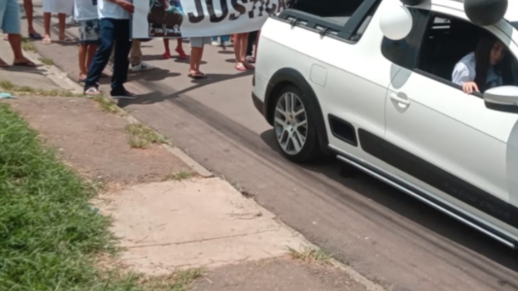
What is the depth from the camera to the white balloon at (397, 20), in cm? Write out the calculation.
Edge pixels: (395, 5), (395, 40)
Real span across the view ≈ 23.4 cm
Apparent span = 40 - 5 = 35 px
Focal length ≈ 750 px
Distance from the camera = focal length · real span / apparent span = 750 · 23.4 / 35 = 501.4 cm
